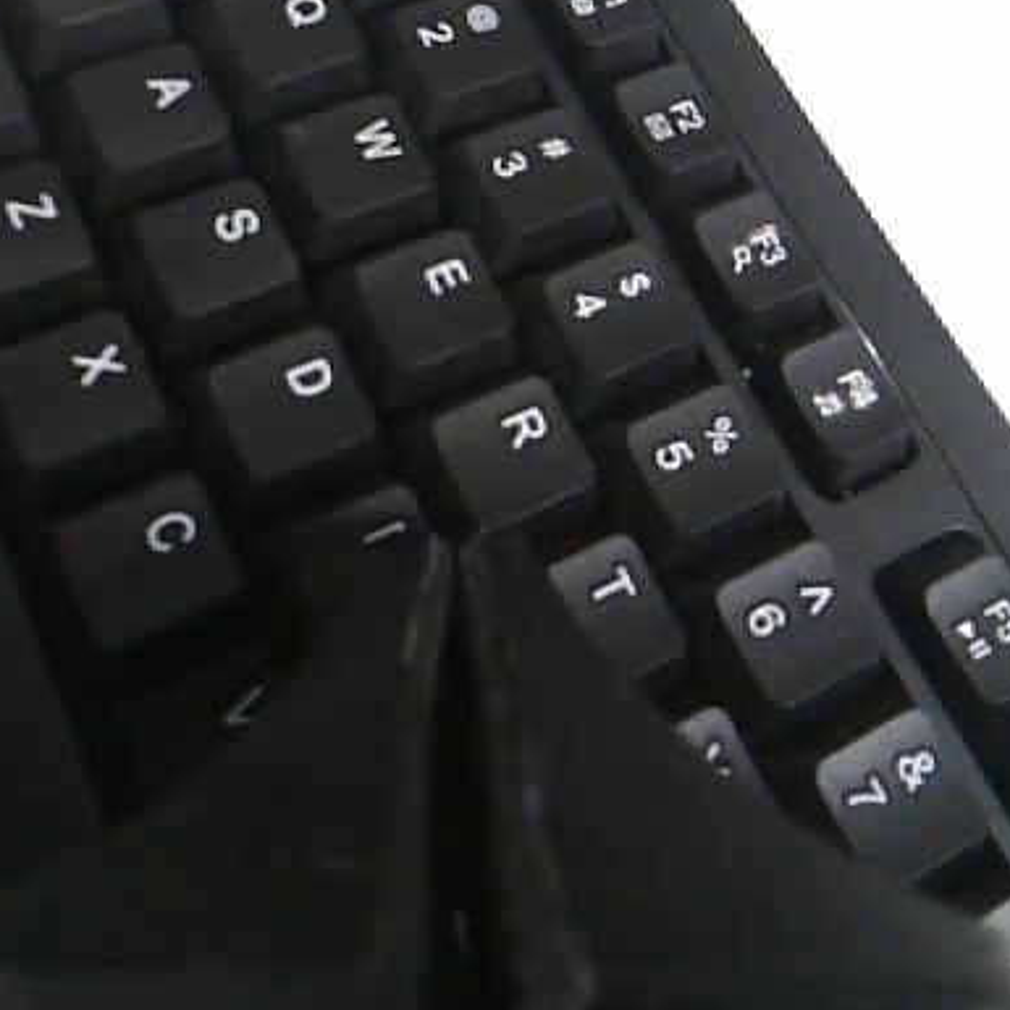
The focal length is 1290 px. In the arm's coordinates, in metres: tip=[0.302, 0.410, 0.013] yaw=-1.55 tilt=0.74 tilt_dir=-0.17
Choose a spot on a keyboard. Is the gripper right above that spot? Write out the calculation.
Keyboard: pixel (150, 187)
Where the gripper would land: (443, 702)
Error right in the picture ≈ -0.033 m
Error up in the picture ≈ 0.053 m
Picture right, in the arm's axes = (cos(yaw), sin(yaw)) = (cos(-1.55), sin(-1.55)) = (0.021, -1.000)
Picture up, in the arm's axes = (-sin(yaw), cos(yaw)) = (1.000, 0.021)
Move = error right · picture right + error up · picture up = -0.033 · (0.021, -1.000) + 0.053 · (1.000, 0.021) = (0.052, 0.034) m
New position = tip + move = (0.302, 0.410) + (0.052, 0.034) = (0.354, 0.444) m
Length of the move = √(0.052² + 0.034²) = 0.062 m
Lined up (within 0.02 m)? 0.062 ≥ 0.02, so no
